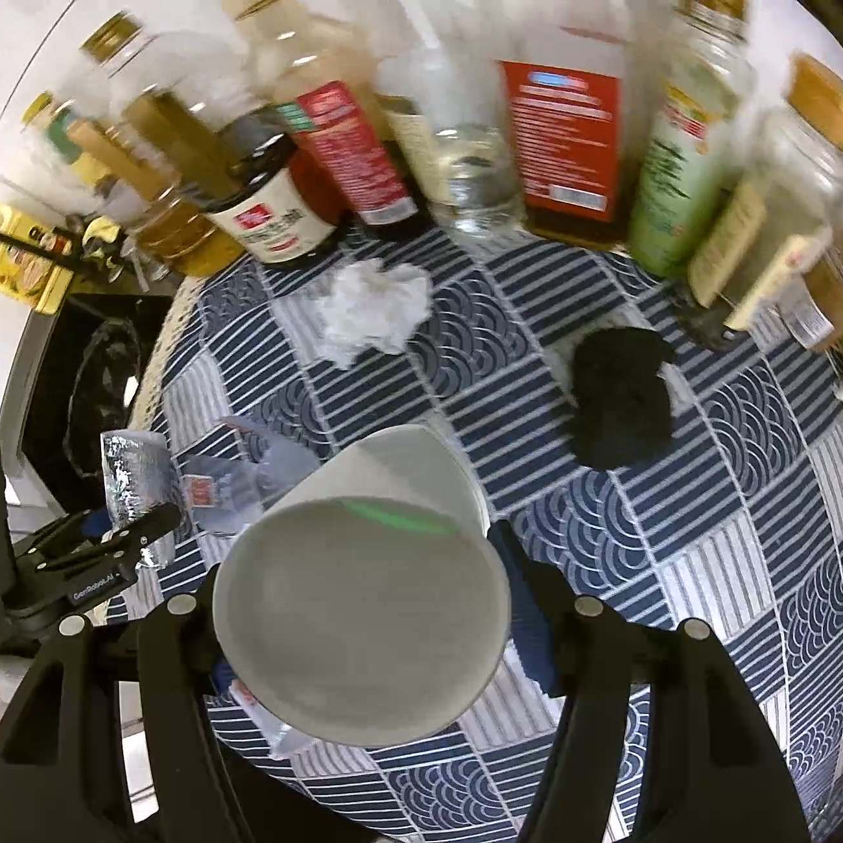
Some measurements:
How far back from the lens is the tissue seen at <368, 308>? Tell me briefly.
Its depth is about 23 cm.
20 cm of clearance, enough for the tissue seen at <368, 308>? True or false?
True.
